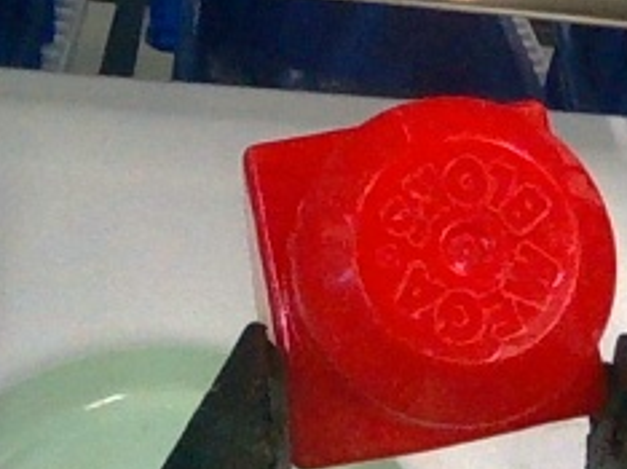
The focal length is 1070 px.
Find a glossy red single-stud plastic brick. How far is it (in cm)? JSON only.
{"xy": [438, 234], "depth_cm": 9.6}
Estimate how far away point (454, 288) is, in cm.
9.3
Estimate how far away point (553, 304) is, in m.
0.094
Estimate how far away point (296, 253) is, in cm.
9.6
